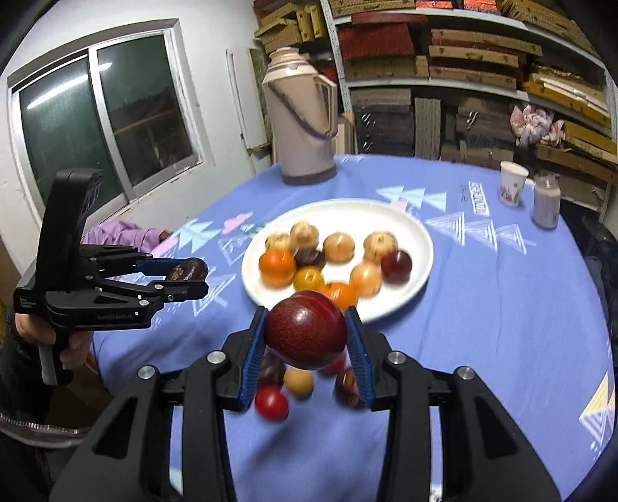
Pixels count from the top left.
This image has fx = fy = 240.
**Say which is more distant from the camera: the spot at (121, 306) or the spot at (446, 286).**
the spot at (446, 286)

**Say which is more distant from the camera: the dark red plum at (305, 334) or the spot at (147, 381).**
the dark red plum at (305, 334)

**Say which is more distant from the camera: the spot at (194, 160) or the spot at (145, 213).**
the spot at (194, 160)

